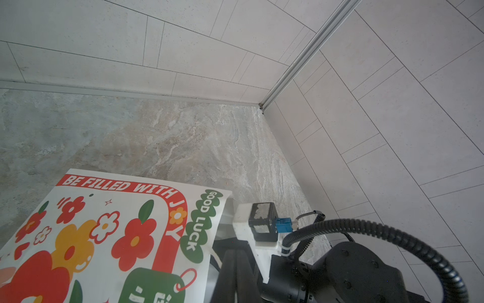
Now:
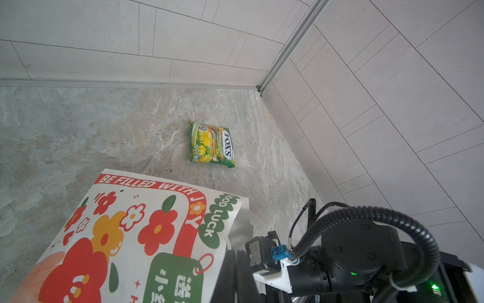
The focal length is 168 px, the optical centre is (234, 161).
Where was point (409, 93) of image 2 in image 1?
[412, 125]
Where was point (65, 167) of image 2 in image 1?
[49, 179]
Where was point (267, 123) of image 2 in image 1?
[268, 141]
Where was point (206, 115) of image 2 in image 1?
[207, 130]
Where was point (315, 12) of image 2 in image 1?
[321, 38]
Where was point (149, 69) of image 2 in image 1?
[152, 80]
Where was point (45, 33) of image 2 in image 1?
[46, 37]
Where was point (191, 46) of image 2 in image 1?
[197, 61]
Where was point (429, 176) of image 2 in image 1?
[433, 211]
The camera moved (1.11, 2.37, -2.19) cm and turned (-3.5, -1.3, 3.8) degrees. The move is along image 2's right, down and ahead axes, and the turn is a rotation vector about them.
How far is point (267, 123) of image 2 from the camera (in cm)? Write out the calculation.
Match in image 1: (268, 141)
Lens distortion: small
Corrected for the turn = (268, 141) rotated by (3.5, 1.3, -3.8) degrees = (271, 128)
Shift in y = 128 − 123 = 5 px, too small to triangulate
Depth ≈ 73.4 cm
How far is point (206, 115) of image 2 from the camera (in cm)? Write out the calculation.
Match in image 1: (207, 130)
Lens distortion: small
Corrected for the turn = (207, 130) rotated by (3.5, 1.3, -3.8) degrees = (208, 121)
Shift in y = 121 − 115 = 6 px, too small to triangulate
Depth ≈ 59.4 cm
